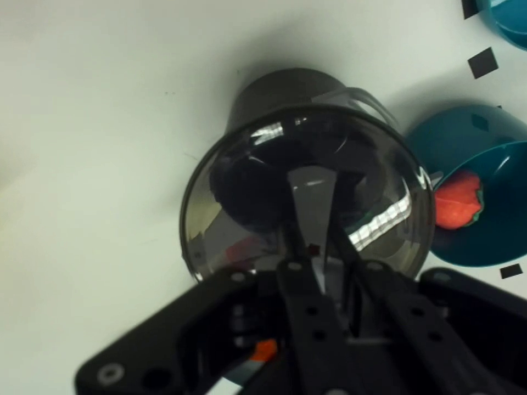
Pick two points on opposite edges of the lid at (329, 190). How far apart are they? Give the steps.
Actual size ≈ 11.4 cm
Opposite edges: (185, 193), (430, 189)
Size in the image = √((430 - 185)² + (193 - 189)²) = 245 px
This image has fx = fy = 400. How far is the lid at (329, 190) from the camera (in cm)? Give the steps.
Distance = focal length × actual size / size in the image = 400 × 11.4 / 245 = 18.6 cm
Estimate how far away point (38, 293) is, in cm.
45.9
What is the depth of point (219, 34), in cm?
30.1
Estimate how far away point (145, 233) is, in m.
0.41
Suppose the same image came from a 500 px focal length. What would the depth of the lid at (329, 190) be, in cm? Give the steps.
Distance = focal length × actual size / size in the image = 500 × 11.4 / 245 = 23.3 cm
